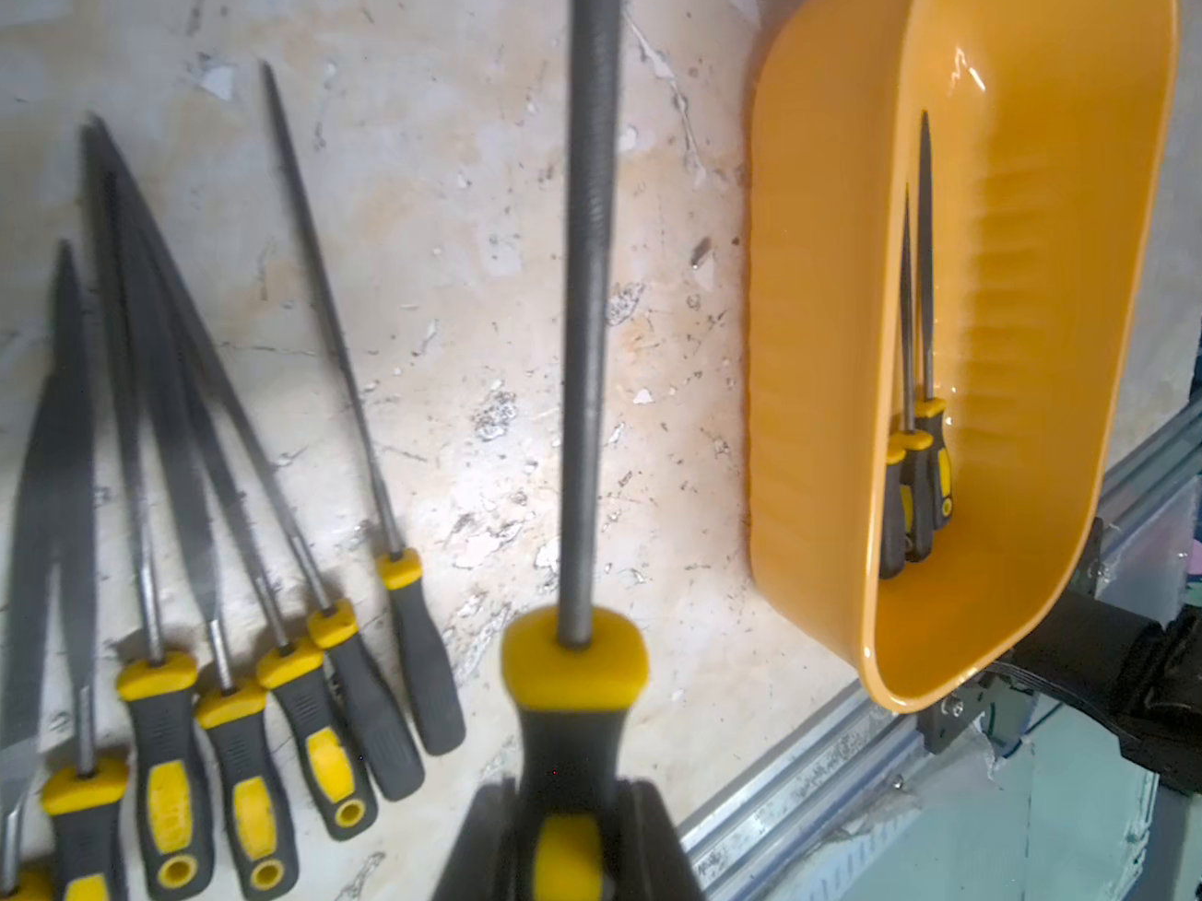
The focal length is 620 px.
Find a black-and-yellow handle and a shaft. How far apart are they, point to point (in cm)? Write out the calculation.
Black-and-yellow handle: pixel (176, 848), depth ≈ 15.7 cm
Shaft: pixel (588, 96), depth ≈ 6.1 cm
Difference across the image ≈ 16.2 cm
Depth difference = 15.7 - 6.1 = 9.6 cm
Straight-line distance = √(difference across the image² + depth difference²) = √(16.2² + 9.6²) = 18.8 cm
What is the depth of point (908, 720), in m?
0.369
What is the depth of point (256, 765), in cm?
16.5
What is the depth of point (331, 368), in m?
0.165
